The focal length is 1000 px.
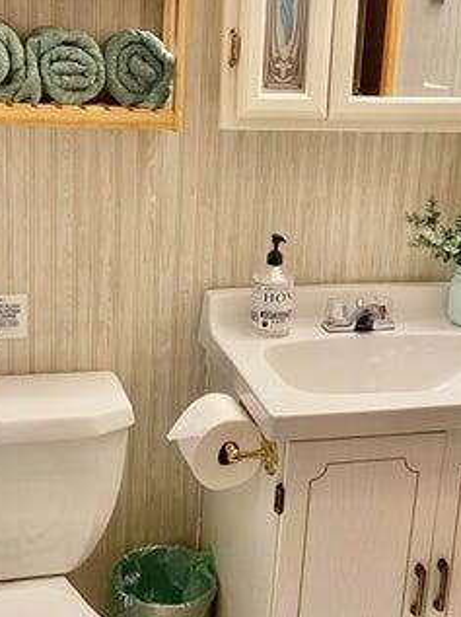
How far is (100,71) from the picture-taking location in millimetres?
1831

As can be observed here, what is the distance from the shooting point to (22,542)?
192cm

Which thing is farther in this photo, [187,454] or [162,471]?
[162,471]

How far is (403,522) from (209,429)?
399 millimetres

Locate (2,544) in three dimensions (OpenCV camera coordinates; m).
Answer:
(-0.43, 0.44, 1.91)

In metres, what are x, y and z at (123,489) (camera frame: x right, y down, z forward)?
(-0.23, 0.40, 2.20)

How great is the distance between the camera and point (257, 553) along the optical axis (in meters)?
1.88

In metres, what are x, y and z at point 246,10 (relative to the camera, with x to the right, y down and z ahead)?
(0.03, -0.56, 1.86)

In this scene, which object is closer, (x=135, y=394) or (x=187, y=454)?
(x=187, y=454)

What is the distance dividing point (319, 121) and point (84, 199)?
49 centimetres

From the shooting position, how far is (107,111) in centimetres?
182

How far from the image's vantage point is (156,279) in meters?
2.09

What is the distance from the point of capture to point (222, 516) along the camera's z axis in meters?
2.11

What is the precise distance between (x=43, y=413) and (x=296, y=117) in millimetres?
745

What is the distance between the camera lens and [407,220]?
2197 mm

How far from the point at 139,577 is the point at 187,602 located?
5.0 inches

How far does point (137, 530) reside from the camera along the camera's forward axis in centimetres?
225

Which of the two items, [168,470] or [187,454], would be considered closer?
[187,454]

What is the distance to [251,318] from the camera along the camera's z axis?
2.07m

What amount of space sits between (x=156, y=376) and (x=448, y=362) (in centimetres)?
62

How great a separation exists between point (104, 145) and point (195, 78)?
225 mm
